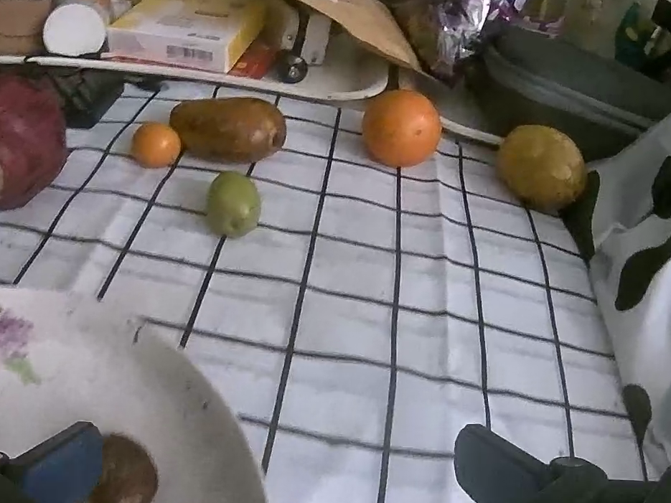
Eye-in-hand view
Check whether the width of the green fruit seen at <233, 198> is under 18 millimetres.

nope

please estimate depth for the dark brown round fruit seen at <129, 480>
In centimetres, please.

16.7 centimetres

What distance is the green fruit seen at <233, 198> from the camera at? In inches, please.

10.7 inches

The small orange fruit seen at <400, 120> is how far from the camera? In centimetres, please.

31.9 centimetres

